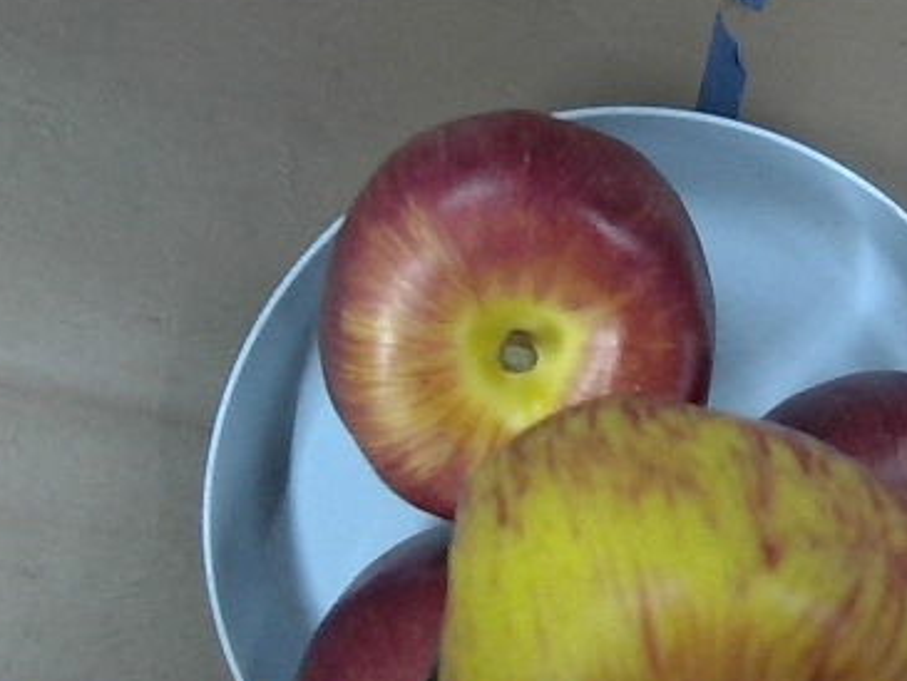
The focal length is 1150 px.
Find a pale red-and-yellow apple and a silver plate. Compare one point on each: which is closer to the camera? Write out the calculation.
Pale red-and-yellow apple: pixel (515, 269), depth ≈ 19.4 cm
Silver plate: pixel (831, 282), depth ≈ 26.4 cm
Compare the depths: 19.4 < 26.4
Closer: pale red-and-yellow apple
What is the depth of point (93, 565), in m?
0.27
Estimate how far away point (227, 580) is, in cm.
24.9
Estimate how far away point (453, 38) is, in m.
0.26
